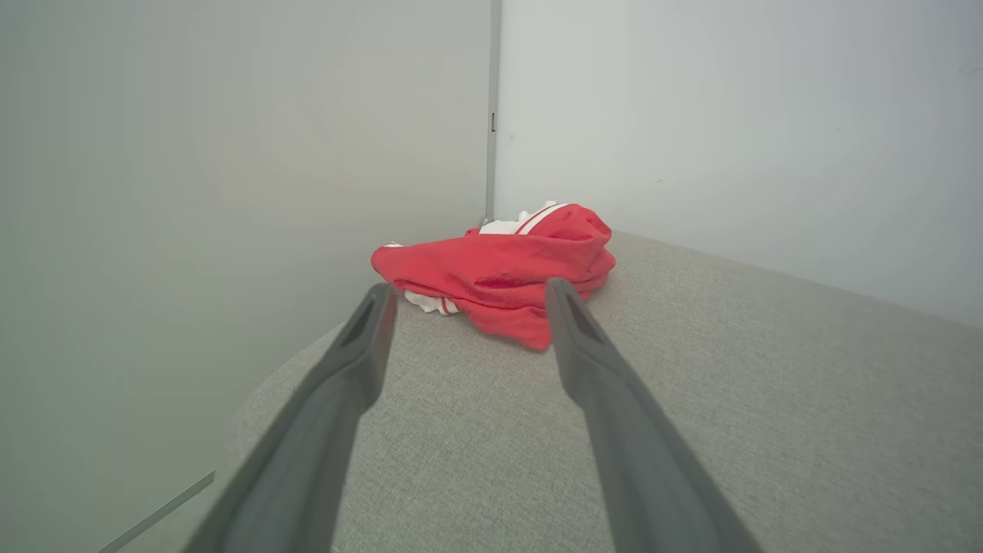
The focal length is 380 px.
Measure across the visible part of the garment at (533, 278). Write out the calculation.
True size ≈ 18.8 cm
Opposite edges: (422, 308), (613, 258)
Apparent size = sqrt((613 - 422)^2 + (308 - 258)^2) = 197 px
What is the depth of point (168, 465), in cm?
43.6
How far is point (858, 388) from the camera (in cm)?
26.8
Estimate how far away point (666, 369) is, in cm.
28.7
